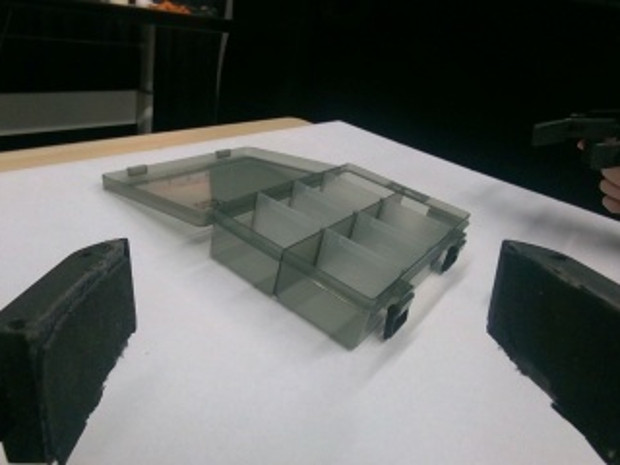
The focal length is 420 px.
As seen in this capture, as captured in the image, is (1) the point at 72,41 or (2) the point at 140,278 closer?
(2) the point at 140,278

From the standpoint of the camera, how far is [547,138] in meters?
0.50

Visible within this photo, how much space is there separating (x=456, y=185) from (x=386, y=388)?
1.357ft

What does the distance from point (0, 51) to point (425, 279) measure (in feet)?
6.00

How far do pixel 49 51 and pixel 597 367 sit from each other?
2000mm

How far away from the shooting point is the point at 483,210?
0.53 meters

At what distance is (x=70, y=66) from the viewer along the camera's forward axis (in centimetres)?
165.5

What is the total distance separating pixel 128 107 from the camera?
1755 mm

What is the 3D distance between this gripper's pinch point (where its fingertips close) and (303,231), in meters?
0.19

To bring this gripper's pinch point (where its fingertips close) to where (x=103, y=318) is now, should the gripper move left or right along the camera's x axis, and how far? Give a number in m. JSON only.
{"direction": "left", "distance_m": 0.039}

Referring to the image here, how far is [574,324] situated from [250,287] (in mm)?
227

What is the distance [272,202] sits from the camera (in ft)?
1.03

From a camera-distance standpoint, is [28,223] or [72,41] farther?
[72,41]

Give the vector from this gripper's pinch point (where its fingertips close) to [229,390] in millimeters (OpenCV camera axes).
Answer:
(-42, 74, 96)

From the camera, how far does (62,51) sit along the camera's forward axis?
1608mm

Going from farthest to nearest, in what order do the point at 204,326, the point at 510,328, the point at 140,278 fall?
the point at 140,278, the point at 204,326, the point at 510,328

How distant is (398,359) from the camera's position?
10.24 inches

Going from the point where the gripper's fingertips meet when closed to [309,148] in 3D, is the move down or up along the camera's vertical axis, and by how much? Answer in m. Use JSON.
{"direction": "up", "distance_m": 0.126}

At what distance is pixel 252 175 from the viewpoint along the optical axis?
45.3cm

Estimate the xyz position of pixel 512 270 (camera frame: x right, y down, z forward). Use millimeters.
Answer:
(42, 8, 91)

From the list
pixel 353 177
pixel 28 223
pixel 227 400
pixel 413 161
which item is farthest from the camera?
pixel 413 161

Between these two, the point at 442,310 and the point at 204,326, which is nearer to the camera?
the point at 204,326

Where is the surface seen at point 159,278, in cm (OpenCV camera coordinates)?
(-10.0, 3.0, 27.2)

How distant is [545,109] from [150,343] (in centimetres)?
74.5

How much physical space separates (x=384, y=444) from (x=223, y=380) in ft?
0.28

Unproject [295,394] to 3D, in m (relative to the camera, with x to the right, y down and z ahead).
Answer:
(-0.008, 0.084, 0.218)

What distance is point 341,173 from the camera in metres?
0.43
